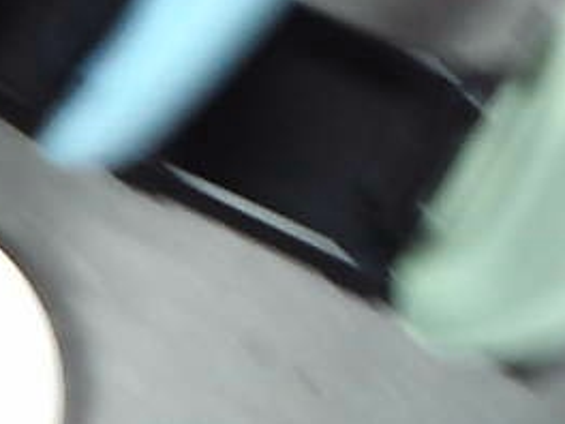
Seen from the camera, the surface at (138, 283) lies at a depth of 42 cm.
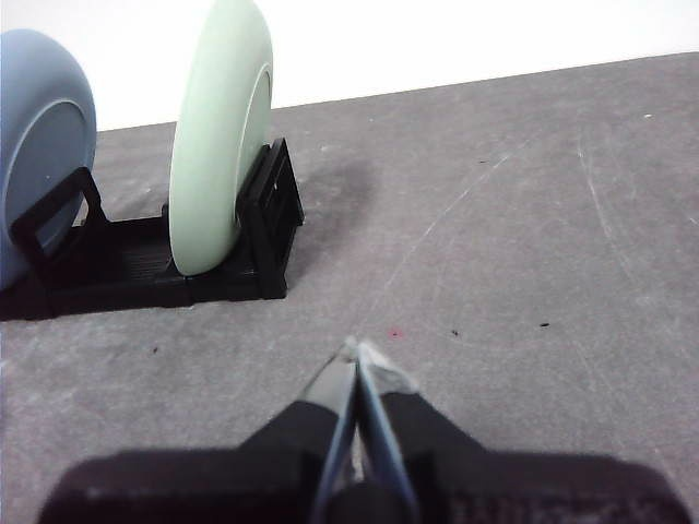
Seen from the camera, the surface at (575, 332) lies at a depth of 29 cm.
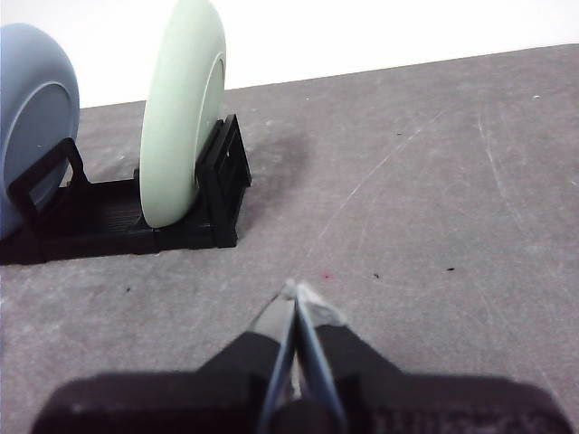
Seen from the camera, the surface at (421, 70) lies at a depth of 69 cm.
